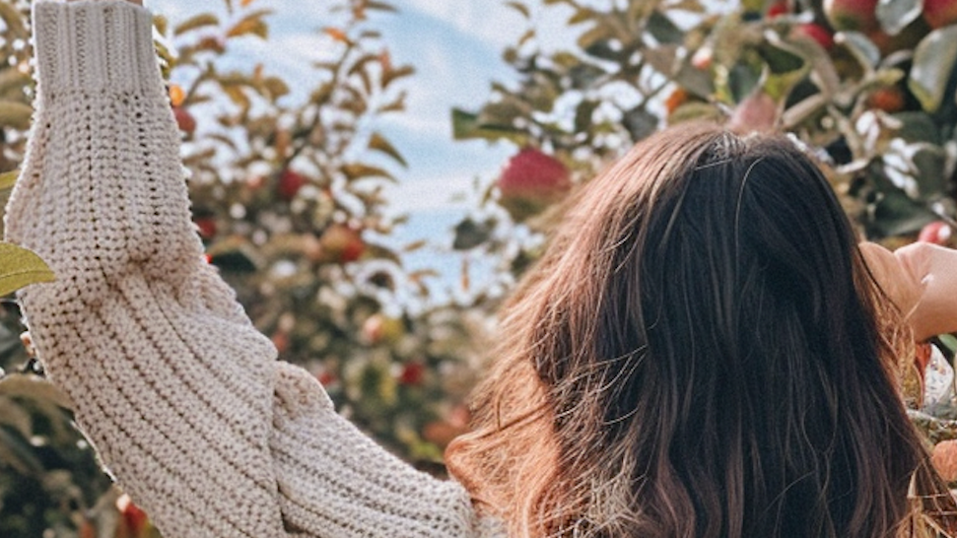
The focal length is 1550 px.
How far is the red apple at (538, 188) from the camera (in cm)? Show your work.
Opposite edges: (503, 207), (559, 158)
Physical size ~ 11.5 cm
Size in pixels = sqrt((559 - 503)**2 + (207 - 158)**2) = 74 px
Depth = focal length * physical size / size in pixels = 1550 * 11.5 / 74 = 240.9 cm
